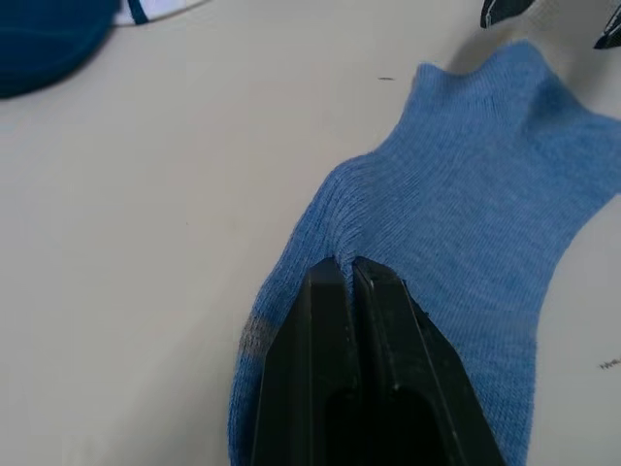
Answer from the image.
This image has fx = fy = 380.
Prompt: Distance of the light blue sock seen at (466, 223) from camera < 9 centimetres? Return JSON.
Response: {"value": false}

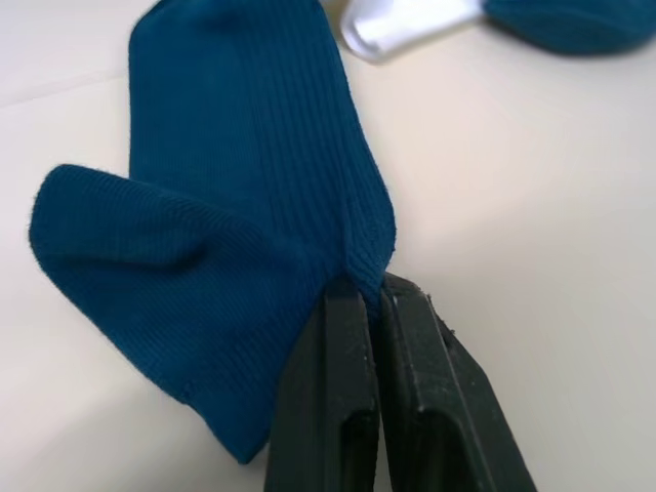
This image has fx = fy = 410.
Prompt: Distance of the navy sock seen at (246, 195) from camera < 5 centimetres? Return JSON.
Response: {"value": false}

